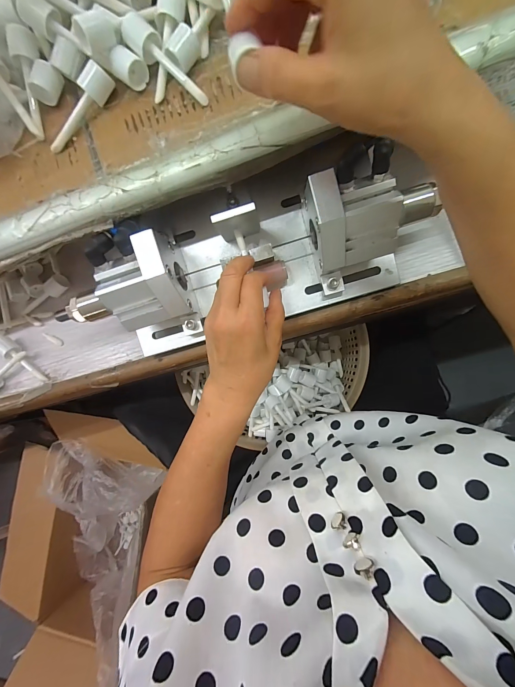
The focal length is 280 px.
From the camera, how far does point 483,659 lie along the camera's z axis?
0.370 feet

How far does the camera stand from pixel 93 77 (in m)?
0.218

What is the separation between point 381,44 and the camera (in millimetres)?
121

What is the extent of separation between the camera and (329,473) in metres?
0.207

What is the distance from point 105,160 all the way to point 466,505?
356 millimetres

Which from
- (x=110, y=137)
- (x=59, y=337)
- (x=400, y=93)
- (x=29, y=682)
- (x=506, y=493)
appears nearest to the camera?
(x=400, y=93)

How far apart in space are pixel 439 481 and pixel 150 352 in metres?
0.274

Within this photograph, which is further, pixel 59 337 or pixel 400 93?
pixel 59 337

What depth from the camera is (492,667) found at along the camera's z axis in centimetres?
11.1

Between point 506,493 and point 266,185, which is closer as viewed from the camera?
point 506,493

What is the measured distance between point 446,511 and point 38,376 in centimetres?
42.5

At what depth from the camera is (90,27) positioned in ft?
0.654

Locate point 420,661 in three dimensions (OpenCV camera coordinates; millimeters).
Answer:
(68, 133, 119)

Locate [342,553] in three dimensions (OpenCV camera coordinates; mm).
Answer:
(49, 122, 165)

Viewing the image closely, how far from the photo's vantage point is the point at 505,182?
0.475 ft

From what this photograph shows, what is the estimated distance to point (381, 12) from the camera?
11.6 cm

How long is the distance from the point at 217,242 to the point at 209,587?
0.282 metres

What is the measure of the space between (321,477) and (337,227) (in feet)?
0.628

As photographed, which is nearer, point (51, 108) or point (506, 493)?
point (506, 493)

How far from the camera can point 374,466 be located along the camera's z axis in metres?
0.215

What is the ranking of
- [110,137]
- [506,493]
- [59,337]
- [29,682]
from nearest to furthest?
[506,493] < [110,137] < [59,337] < [29,682]

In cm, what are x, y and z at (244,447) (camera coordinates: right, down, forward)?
(-2.0, 16.3, 44.5)

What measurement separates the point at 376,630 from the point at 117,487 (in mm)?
646
